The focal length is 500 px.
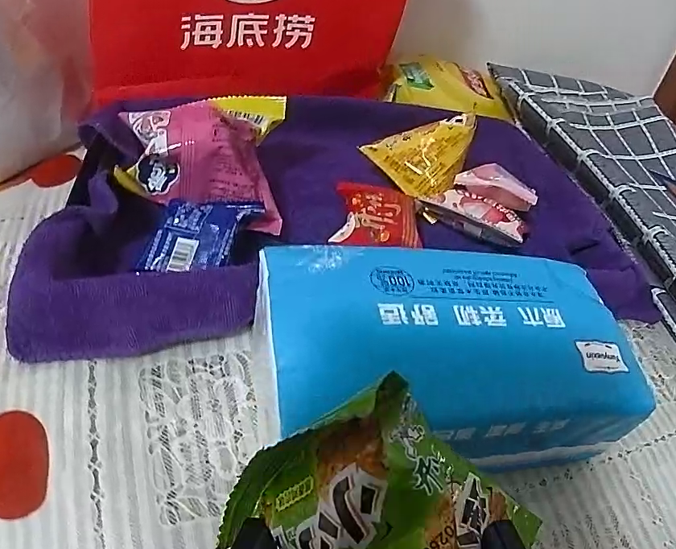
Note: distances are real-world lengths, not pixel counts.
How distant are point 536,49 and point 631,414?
1.601 ft

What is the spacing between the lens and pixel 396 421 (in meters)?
0.089

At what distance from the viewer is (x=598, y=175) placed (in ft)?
1.107

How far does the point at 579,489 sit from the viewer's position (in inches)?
7.50

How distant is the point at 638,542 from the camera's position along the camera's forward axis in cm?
17.2

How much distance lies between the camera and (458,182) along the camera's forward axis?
1.026ft

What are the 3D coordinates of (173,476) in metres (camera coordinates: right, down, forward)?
(-0.065, 0.074, 0.172)

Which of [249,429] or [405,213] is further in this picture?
[405,213]

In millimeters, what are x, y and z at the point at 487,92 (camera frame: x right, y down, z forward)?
(138, -185, 447)

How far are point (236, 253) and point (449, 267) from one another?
111mm

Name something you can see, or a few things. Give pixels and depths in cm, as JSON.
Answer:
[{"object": "purple towel", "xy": [121, 297], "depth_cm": 19.5}, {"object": "green snack packet", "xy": [387, 530], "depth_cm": 8.2}, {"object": "blue tissue pack", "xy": [451, 345], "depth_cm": 16.4}]

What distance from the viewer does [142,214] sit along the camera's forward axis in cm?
25.7

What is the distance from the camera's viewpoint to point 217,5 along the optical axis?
1.007ft

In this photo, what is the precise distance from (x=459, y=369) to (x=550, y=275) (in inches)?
3.06

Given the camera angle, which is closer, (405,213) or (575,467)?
(575,467)

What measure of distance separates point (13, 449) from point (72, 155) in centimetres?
24.9

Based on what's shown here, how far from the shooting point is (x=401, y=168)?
1.053 feet

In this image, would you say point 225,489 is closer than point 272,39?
Yes
